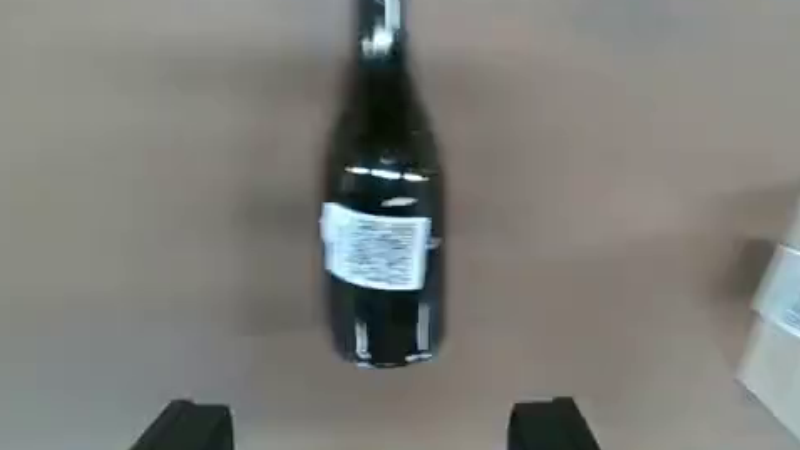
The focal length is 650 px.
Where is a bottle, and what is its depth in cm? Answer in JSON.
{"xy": [384, 201], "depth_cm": 40.7}
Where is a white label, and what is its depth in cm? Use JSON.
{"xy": [372, 251], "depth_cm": 41.2}
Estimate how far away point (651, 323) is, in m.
0.568
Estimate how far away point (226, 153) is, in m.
0.461
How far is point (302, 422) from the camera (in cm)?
54.8
